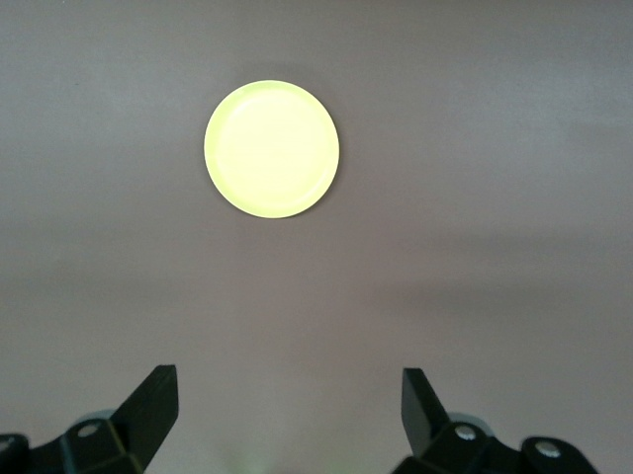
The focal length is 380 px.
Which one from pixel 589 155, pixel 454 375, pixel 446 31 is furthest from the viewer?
pixel 454 375

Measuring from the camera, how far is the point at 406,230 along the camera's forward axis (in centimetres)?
56.6

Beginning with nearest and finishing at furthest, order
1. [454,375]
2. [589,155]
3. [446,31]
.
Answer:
[446,31], [589,155], [454,375]

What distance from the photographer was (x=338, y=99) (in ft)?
1.73

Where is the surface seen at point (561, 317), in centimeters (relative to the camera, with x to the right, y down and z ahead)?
(37.9, 12.4, 59.3)

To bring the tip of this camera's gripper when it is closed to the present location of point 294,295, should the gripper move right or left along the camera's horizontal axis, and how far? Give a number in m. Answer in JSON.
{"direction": "left", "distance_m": 0.027}

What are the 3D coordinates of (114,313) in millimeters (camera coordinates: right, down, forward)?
(-324, 119, 602)

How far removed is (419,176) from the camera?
54.9 centimetres

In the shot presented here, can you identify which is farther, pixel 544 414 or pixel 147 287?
pixel 544 414

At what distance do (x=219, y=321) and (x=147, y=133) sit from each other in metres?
0.30

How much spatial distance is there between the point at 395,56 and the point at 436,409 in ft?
1.64

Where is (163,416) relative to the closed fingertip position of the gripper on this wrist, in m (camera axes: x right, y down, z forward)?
(-0.045, 0.004, -0.027)

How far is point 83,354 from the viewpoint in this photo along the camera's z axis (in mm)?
618

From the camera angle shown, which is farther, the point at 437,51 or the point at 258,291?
the point at 258,291

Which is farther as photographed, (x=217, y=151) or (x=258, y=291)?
(x=258, y=291)

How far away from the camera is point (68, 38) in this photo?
0.51 metres

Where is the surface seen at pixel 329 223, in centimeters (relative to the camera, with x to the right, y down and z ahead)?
(1.6, -2.2, 56.6)

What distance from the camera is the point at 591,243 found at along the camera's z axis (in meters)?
0.57

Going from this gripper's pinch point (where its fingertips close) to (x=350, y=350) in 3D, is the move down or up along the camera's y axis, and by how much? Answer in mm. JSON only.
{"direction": "down", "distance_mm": 118}

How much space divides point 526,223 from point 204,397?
0.58 meters

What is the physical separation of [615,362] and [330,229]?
508mm

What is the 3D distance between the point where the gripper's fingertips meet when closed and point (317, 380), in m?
0.49

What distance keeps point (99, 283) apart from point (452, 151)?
0.57 m

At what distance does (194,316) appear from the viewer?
1.972ft

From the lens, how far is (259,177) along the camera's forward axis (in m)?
0.55

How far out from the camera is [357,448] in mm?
651

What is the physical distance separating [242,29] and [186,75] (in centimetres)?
9.9
